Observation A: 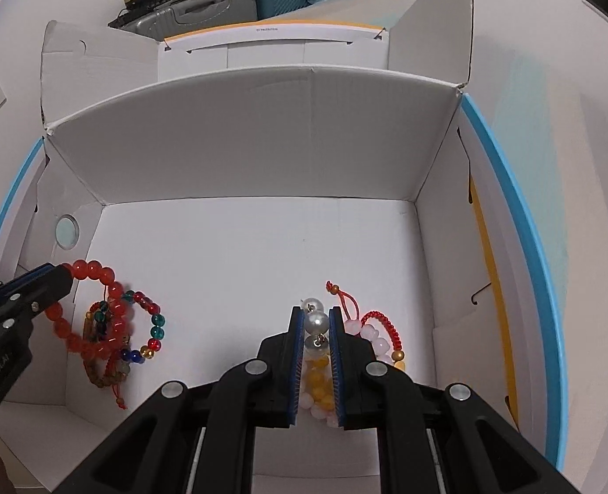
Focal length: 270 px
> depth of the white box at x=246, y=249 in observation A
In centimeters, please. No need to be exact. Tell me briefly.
Roughly 21cm.
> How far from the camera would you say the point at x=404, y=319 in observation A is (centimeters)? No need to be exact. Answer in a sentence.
That's 18cm.
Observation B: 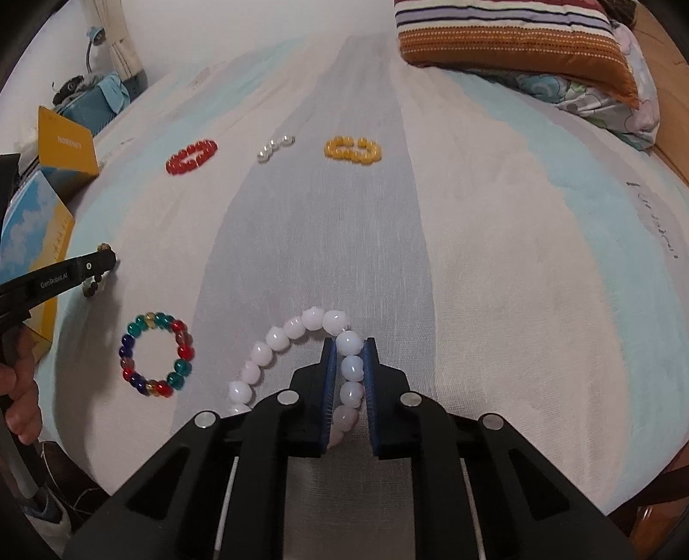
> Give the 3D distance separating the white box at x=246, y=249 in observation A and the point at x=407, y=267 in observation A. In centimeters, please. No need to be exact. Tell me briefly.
About 13cm.
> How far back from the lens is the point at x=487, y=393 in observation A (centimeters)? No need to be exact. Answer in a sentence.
The camera is 10cm from the point at x=487, y=393 in observation A.
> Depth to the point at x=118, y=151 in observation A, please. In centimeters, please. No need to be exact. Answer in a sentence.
I'd estimate 18cm.
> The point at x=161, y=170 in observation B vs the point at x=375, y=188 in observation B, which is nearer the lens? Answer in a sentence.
The point at x=375, y=188 in observation B is closer.
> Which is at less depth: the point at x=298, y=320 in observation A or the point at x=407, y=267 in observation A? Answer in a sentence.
The point at x=298, y=320 in observation A is closer.
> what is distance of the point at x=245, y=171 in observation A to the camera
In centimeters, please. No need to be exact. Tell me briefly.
Roughly 21cm.
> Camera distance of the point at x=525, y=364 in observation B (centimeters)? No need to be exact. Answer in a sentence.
It's roughly 12cm from the lens.
